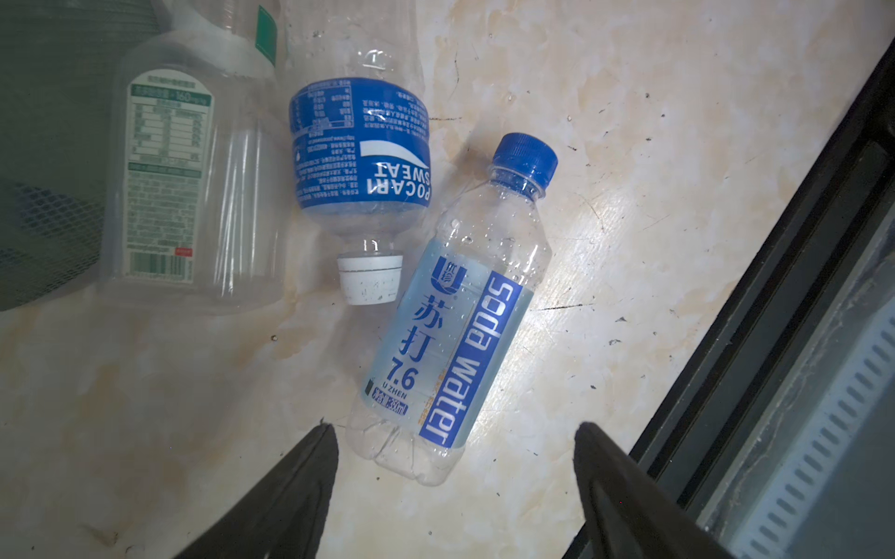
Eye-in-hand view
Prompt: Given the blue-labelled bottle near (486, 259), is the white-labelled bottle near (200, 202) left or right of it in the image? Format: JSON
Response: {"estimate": "left"}

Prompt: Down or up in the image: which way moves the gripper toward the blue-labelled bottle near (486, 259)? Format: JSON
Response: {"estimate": "up"}

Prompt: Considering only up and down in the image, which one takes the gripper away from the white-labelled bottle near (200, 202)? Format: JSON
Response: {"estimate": "down"}

